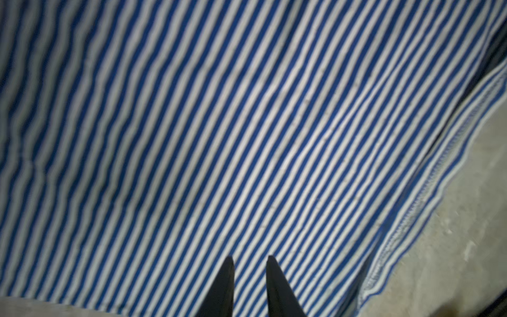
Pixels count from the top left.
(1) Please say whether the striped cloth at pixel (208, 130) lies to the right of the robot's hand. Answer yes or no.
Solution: no
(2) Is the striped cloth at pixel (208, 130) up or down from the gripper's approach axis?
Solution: up
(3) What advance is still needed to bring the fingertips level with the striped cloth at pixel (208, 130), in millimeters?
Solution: 74mm
